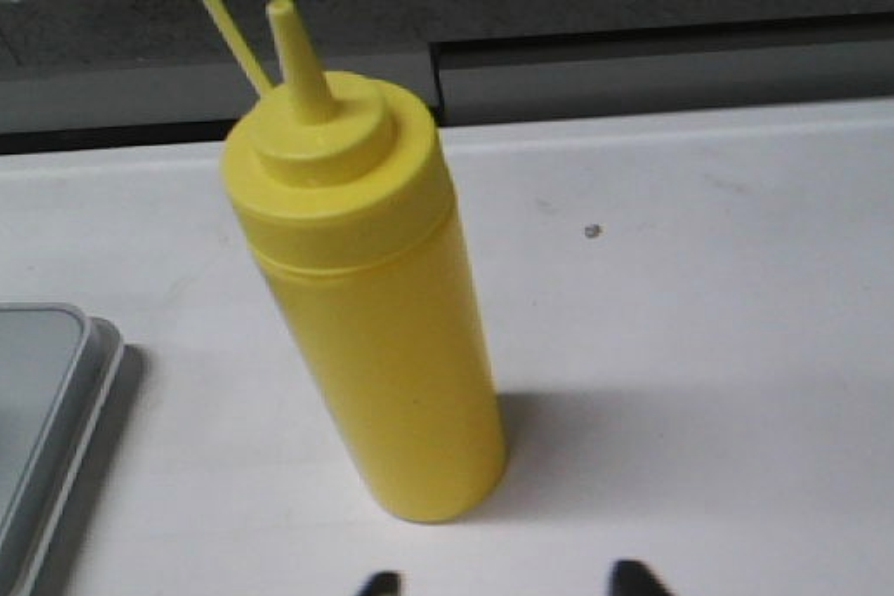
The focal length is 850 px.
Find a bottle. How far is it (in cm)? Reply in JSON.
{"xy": [334, 172], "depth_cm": 22.0}
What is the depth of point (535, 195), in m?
0.462
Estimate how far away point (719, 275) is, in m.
0.417
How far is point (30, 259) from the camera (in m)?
0.465
